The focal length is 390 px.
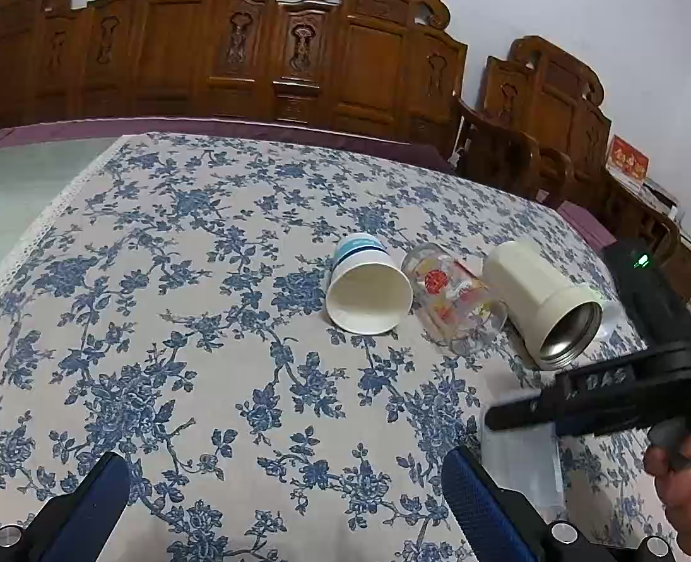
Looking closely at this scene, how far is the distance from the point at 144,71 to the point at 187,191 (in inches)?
40.35

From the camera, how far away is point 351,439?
9.83 inches

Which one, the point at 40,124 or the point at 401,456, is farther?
the point at 40,124

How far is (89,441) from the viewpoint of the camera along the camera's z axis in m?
0.191

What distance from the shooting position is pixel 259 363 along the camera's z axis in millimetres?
282

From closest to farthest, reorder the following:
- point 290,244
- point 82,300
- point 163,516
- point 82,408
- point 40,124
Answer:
point 163,516 < point 82,408 < point 82,300 < point 290,244 < point 40,124

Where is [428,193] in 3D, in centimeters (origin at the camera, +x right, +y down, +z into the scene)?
(14.9, -15.8, 67.3)

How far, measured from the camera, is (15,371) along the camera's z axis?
8.24 inches

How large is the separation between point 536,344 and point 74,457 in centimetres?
39.4

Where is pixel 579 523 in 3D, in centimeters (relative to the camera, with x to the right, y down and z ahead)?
(20.3, 18.2, 22.9)

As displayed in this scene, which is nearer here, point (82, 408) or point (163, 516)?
point (163, 516)

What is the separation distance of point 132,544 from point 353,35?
1484 mm

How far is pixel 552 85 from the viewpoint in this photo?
1.341 metres

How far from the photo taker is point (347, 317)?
328 mm

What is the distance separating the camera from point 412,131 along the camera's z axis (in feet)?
4.499

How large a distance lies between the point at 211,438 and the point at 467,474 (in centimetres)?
18.0

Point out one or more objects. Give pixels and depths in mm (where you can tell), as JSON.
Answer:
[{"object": "cream steel-lined flask", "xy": [544, 304], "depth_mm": 341}, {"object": "printed glass", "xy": [454, 304]}, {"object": "bench", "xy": [204, 51], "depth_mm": 1134}, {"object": "paper cup", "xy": [368, 292], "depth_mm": 320}]

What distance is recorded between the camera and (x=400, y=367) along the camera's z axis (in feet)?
1.039
